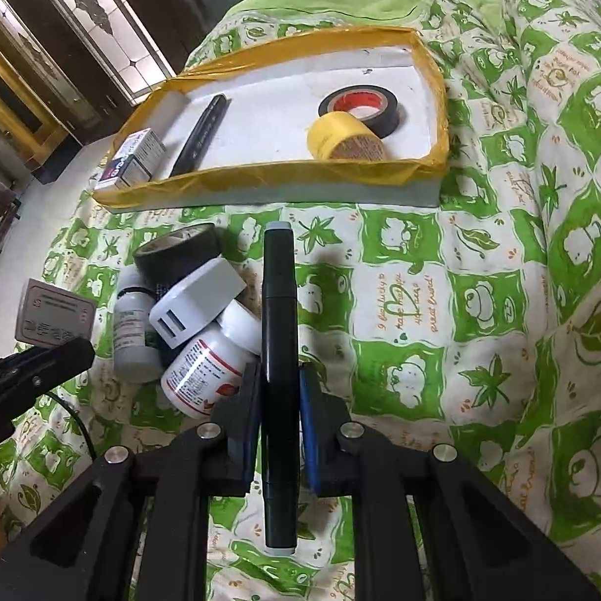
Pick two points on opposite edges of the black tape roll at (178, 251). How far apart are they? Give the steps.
Actual span ≈ 5.5 cm
Edges: (141, 275), (216, 230)
Span in pixels = √((216 − 141)² + (275 − 230)²) = 87 px
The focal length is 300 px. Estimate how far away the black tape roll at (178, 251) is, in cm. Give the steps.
Distance = focal length × actual span ÷ span in pixels = 300 × 5.5 ÷ 87 = 19.0 cm
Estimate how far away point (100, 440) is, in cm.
16.3
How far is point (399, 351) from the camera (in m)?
0.134
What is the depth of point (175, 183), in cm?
19.3
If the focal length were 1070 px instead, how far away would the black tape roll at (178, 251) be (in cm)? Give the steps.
Distance = focal length × actual span ÷ span in pixels = 1070 × 5.5 ÷ 87 = 67.6 cm
